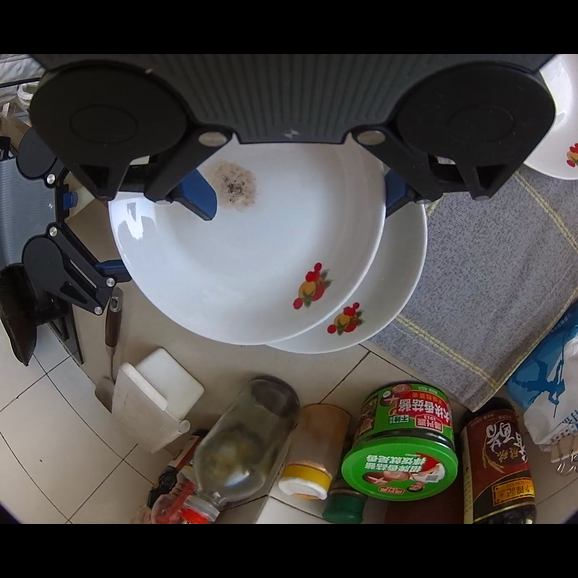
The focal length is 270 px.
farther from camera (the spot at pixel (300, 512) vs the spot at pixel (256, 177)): the spot at pixel (300, 512)
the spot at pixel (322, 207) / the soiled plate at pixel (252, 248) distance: 5.1 cm
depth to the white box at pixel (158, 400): 25.8 cm
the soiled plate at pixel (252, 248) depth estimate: 16.8 cm
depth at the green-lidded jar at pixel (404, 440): 15.9 cm
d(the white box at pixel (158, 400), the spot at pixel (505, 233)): 36.7 cm
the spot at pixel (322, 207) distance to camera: 14.6 cm
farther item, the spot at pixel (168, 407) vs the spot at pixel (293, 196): the spot at pixel (168, 407)
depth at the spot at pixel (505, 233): 14.7 cm
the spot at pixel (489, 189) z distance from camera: 7.4 cm
